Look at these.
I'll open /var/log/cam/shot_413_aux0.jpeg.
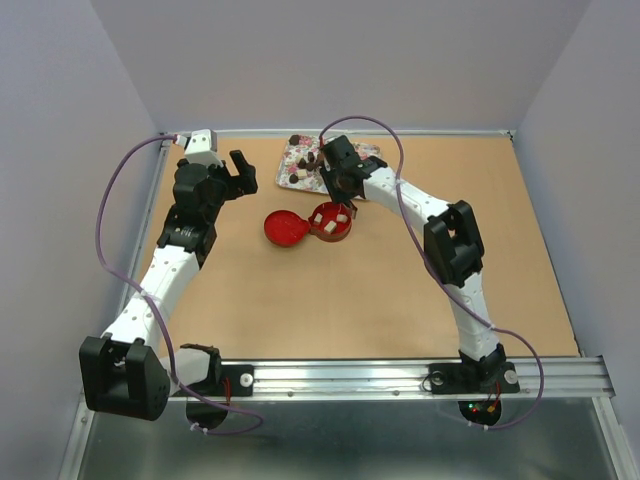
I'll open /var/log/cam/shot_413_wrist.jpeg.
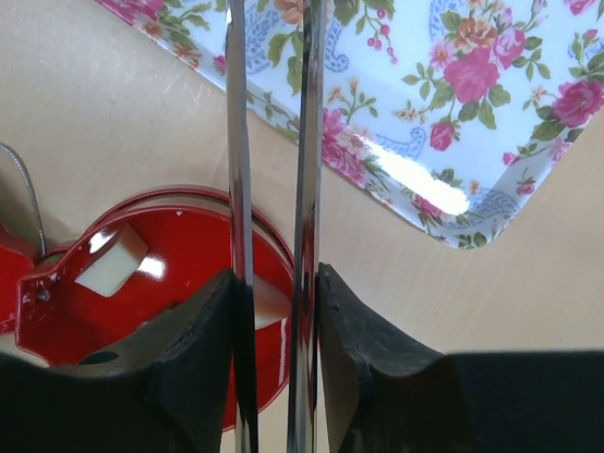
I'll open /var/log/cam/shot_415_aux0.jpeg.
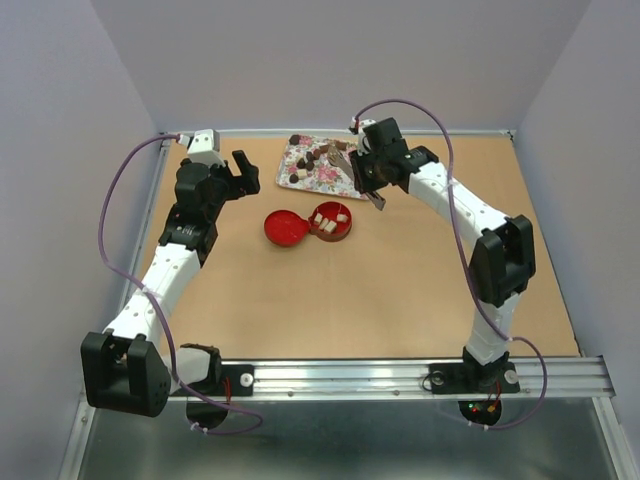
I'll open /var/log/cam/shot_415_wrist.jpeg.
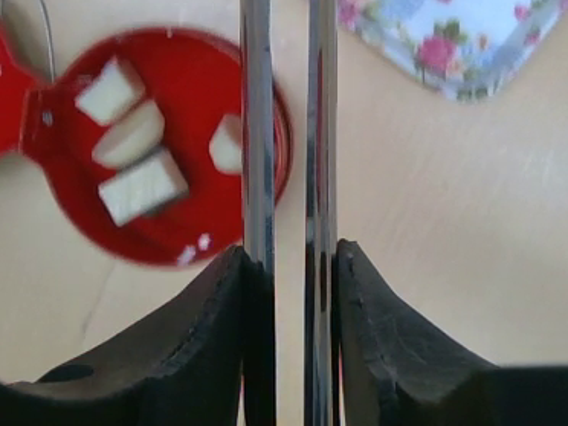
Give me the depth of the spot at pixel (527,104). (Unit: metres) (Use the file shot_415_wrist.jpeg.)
0.277 m
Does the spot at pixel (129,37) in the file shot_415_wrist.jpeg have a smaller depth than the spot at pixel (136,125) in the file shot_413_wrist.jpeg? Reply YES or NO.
NO
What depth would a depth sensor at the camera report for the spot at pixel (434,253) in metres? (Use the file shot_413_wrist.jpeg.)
0.223 m
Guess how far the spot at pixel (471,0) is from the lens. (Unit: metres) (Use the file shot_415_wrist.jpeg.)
0.269 m
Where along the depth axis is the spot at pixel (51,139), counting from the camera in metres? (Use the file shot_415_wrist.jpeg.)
0.289 m
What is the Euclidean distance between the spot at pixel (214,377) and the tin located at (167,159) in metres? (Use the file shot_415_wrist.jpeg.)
0.191 m
